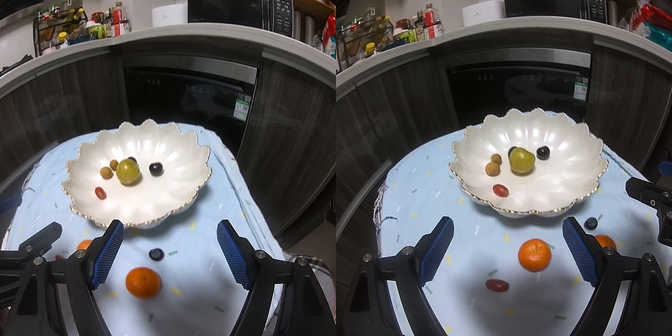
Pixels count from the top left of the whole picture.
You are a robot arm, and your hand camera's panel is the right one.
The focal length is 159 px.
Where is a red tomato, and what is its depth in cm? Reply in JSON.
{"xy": [501, 190], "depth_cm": 26.6}
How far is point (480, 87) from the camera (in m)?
0.582
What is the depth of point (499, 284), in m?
0.168
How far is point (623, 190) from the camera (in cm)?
25.5
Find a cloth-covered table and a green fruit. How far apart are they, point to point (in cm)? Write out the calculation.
Cloth-covered table: at (419, 196), depth: about 29.0 cm
Green fruit: at (521, 160), depth: about 28.0 cm
Offset in the image plane: about 21.8 cm
Depth offset = 29.0 - 28.0 = 1.0 cm
Distance = sqrt(offset in the image plane^2 + depth offset^2) = sqrt(21.8^2 + 1.0^2) = 21.8 cm
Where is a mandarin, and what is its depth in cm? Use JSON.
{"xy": [534, 255], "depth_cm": 17.6}
